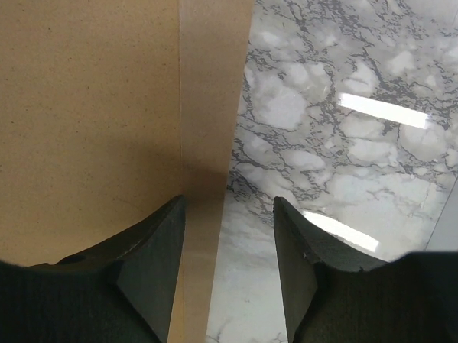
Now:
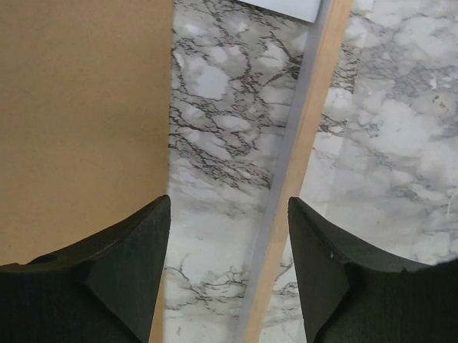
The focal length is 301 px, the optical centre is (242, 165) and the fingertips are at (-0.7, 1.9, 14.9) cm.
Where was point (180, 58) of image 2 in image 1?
[250, 75]
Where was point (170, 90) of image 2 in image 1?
[236, 116]
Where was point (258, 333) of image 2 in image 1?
out of view
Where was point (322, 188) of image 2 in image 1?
[396, 241]
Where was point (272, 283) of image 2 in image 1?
out of view
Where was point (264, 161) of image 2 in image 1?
[335, 208]
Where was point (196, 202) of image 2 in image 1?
[247, 257]
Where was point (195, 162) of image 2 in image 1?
[252, 207]
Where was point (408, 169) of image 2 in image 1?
out of view
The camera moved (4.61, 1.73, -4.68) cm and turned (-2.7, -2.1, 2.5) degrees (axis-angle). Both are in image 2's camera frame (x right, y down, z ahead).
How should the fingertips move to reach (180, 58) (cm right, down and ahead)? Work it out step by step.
In image 1: (250, 75)
Lens distortion: small
With the camera's turn undone = (250, 75) rotated by (2.7, 2.1, -2.5) degrees = (257, 59)
Parallax in x = 257 - 180 = 77 px
Pixels from centre = 257 - 242 = 15 px
Depth = (focal length * move right - pixels from centre * move ahead) / parallax = (301 * 4.61 - 15 * (-4.68)) / 77 = (1387.61 - (-70.2)) / 77 = 1457.81 / 77 = 18.9 cm
Right of the camera = (x - centre x) * depth / focal length = (180 - 242) * 18.9 / 301 = -3.9 cm
Down from the camera = (y - centre y) * depth / focal length = (58 - 165) * 18.9 / 301 = -6.7 cm
From the fingertips = (right, down, depth) - fingertips = (-3.9, -6.7, 18.9) - (-0.7, 1.9, 14.9) = (-3.2, -8.6, 4.0) cm
Between the fingers? no
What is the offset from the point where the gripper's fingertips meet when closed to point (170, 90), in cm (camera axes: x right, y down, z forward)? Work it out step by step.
In image 1: (236, 116)
Lens distortion: small
With the camera's turn undone = (236, 116) rotated by (2.7, 2.1, -2.5) degrees = (245, 101)
Parallax in x = 245 - 170 = 75 px
Pixels from centre = 245 - 242 = 3 px
Depth = (focal length * move right - pixels from centre * move ahead) / parallax = (301 * 4.61 - 3 * (-4.68)) / 75 = (1387.61 - (-14.04)) / 75 = 1401.65 / 75 = 18.7 cm
Right of the camera = (x - centre x) * depth / focal length = (170 - 242) * 18.7 / 301 = -4.5 cm
Down from the camera = (y - centre y) * depth / focal length = (90 - 165) * 18.7 / 301 = -4.7 cm
From the fingertips = (right, down, depth) - fingertips = (-4.5, -4.7, 18.7) - (-0.7, 1.9, 14.9) = (-3.8, -6.6, 3.8) cm
Between the fingers? no
